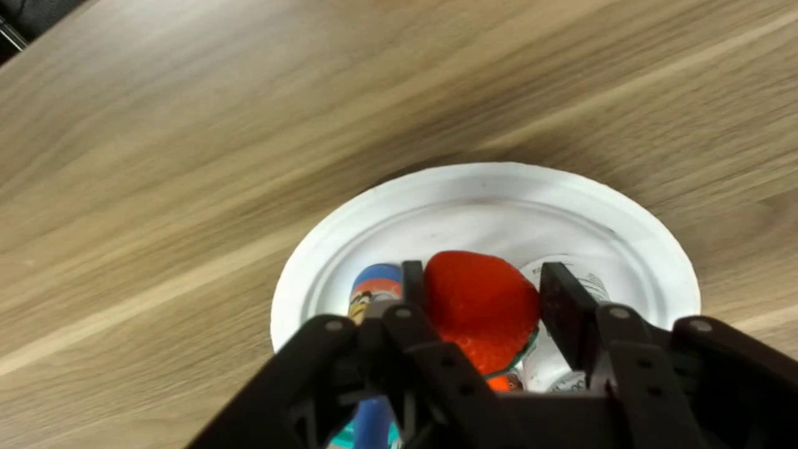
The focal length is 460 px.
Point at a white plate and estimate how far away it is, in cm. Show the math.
Position in the image: (514, 211)
Edges: (286, 262), (675, 239)
Size in the image = √((675 − 286)² + (262 − 239)²) = 390 px
Real size ≈ 17.7 cm
Distance from the camera = focal length × real size ÷ size in the image = 460 × 17.7 ÷ 390 = 20.9 cm
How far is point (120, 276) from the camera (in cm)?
25.3
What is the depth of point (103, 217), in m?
0.23
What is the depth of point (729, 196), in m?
0.21
